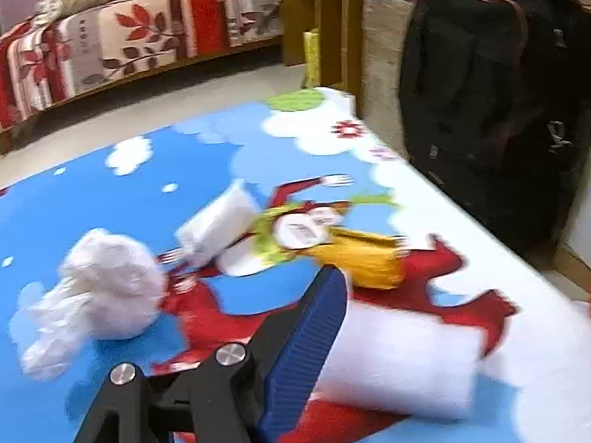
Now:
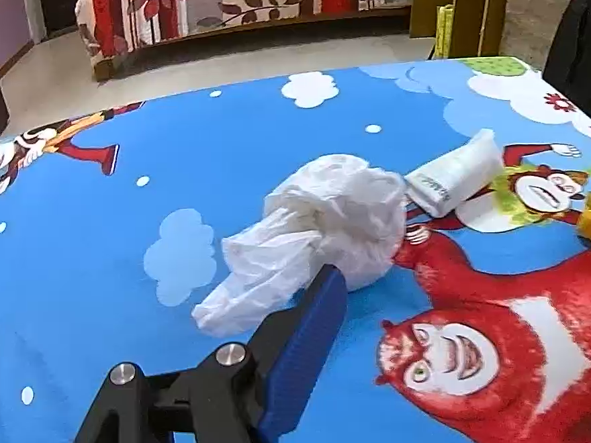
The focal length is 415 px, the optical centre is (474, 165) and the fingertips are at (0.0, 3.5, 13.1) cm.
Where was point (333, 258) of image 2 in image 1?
[103, 313]
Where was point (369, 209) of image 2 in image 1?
[113, 272]
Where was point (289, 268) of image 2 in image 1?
[71, 324]
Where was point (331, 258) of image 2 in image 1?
[102, 313]
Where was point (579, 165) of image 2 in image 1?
[345, 194]
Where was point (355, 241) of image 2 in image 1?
[117, 298]
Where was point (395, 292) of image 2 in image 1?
[163, 337]
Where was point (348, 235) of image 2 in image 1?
[112, 293]
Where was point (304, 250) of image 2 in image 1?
[80, 309]
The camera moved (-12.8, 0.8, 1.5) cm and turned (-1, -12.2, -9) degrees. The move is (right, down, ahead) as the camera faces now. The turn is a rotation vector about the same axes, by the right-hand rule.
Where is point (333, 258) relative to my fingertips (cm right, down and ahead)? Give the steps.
Match in image 1: (103, 313)
Lens distortion: too large to triangulate
Depth by eye ≈ 19.2 cm
Right of the camera ≈ -6.9 cm
Down from the camera ≈ 4.6 cm
Offset = (right, down, depth) - fingertips = (-6.9, 4.6, 19.2) - (0.0, 3.5, 13.1) = (-6.9, 1.1, 6.1) cm
If I closed now, would that point be between the fingertips? no
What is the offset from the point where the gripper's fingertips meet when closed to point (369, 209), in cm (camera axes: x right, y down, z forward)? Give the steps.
Match in image 1: (113, 272)
Lens distortion: too large to triangulate
Depth by eye ≈ 19.3 cm
Right of the camera ≈ -5.1 cm
Down from the camera ≈ 2.1 cm
Offset = (right, down, depth) - fingertips = (-5.1, 2.1, 19.3) - (0.0, 3.5, 13.1) = (-5.1, -1.4, 6.2) cm
If I closed now, would that point be between the fingertips? no
